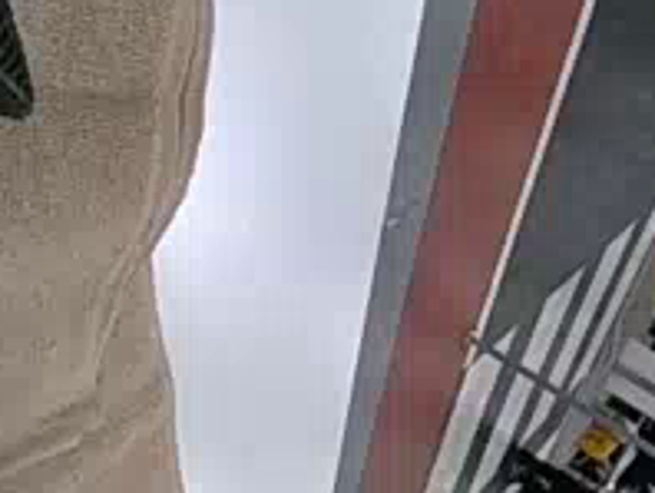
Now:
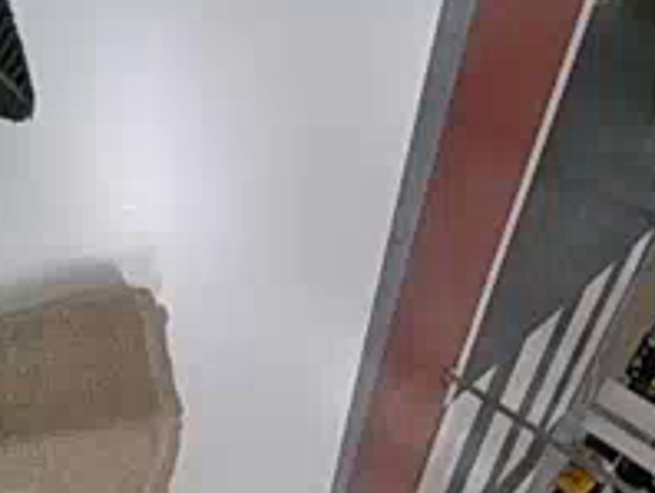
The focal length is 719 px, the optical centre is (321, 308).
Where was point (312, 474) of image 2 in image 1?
[322, 428]
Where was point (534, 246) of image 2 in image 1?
[553, 205]
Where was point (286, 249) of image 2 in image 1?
[283, 195]
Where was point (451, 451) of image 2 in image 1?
[472, 413]
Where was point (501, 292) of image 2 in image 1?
[520, 253]
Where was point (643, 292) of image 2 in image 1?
out of view
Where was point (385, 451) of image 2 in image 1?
[405, 414]
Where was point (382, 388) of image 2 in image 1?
[400, 352]
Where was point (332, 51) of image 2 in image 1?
out of view
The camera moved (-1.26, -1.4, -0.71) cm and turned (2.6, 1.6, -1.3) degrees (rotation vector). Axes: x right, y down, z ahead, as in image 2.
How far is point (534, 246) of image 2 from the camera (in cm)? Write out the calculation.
In image 1: (553, 205)
Lens distortion: small
Corrected for the turn = (553, 205) rotated by (-2.6, -1.6, 1.3) degrees = (532, 244)
Shift in x = 532 - 534 = -2 px, too small to triangulate
Depth: about 374.4 cm
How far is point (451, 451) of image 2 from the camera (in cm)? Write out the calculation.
In image 1: (472, 413)
Lens distortion: small
Corrected for the turn = (472, 413) rotated by (-2.6, -1.6, 1.3) degrees = (449, 449)
Shift in x = 449 - 451 = -2 px, too small to triangulate
Depth: about 446.4 cm
